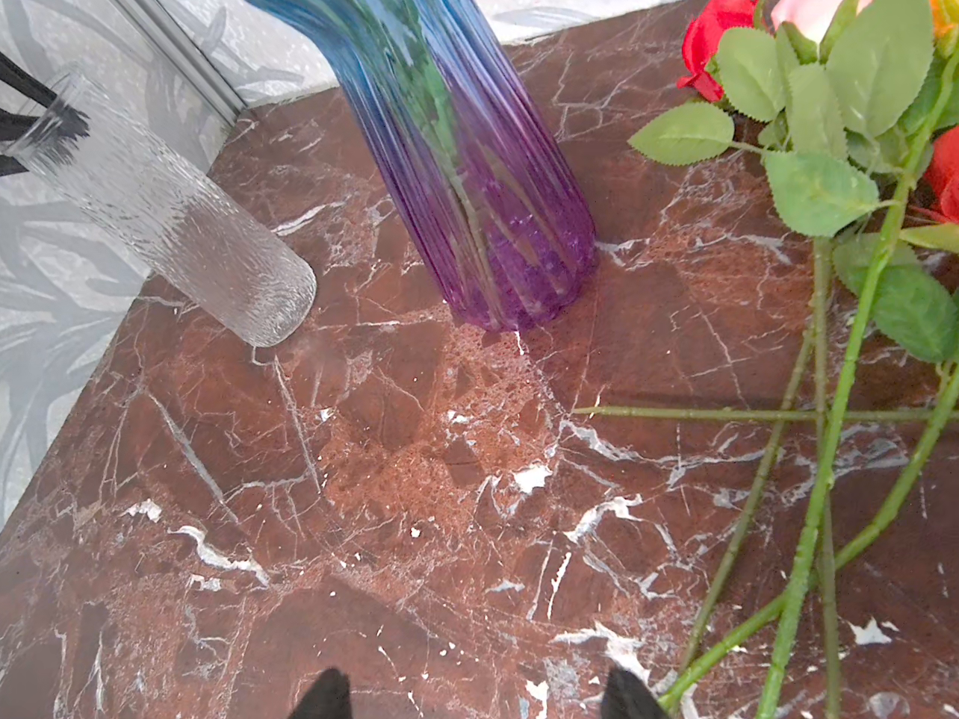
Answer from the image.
A card covers exactly one half of the image, left or right. Which half must it be if the vase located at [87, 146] is showing?
right

Does nudging the vase on its right side, as the camera sees it, move it closer or farther, relative to the red rose located at [730, 10]?
farther

Should a centred tool travel towards or away from the right side of the frame to grab the red rose located at [730, 10]?
towards

